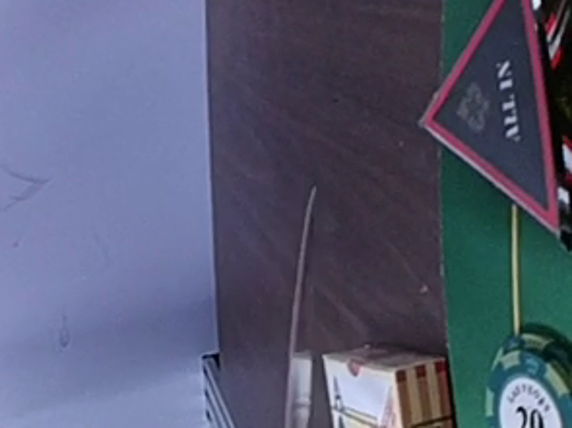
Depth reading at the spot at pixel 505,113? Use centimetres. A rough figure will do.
Roughly 15cm
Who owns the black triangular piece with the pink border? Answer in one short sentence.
The photo doesn't show who owns it, so I can't tell.
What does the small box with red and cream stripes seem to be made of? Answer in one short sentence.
It seems to be made of thin cardboard.
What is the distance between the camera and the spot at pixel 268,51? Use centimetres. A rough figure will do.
Roughly 35cm
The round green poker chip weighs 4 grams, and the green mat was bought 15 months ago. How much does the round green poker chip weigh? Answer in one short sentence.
The round green poker chip weighs 4 grams.
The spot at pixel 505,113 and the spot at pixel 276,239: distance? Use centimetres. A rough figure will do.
Roughly 24cm
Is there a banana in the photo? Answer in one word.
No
